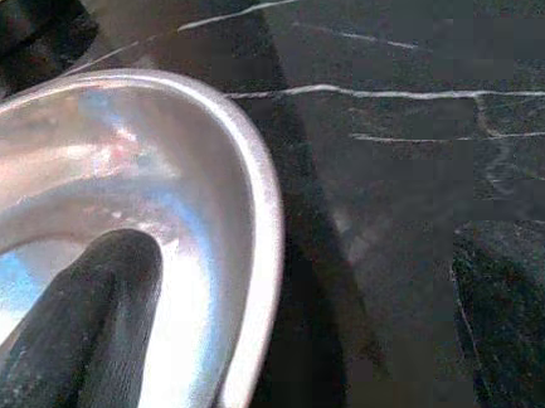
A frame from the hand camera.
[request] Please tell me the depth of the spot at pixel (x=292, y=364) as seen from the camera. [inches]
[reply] 4.4 in
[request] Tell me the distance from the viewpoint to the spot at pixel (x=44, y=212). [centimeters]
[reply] 17.8 cm
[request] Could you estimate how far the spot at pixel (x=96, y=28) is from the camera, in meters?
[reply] 0.314 m
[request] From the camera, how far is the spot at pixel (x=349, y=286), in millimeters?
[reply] 122 mm
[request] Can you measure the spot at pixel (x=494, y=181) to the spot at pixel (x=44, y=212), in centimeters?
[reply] 14.7 cm
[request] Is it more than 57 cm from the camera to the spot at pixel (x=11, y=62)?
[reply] No
